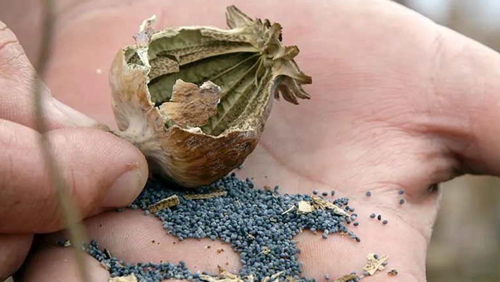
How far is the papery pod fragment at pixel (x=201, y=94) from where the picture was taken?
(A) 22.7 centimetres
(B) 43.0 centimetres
A
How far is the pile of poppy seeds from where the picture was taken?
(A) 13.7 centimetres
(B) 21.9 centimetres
B
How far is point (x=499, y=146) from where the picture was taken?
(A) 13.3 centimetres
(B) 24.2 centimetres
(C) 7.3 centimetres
B
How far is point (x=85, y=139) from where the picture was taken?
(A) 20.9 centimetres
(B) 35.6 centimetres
A
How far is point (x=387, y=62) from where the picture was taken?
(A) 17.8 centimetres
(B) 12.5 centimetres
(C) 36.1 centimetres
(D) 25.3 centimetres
D
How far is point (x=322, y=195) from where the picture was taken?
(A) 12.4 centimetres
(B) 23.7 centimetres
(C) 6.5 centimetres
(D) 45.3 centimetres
B
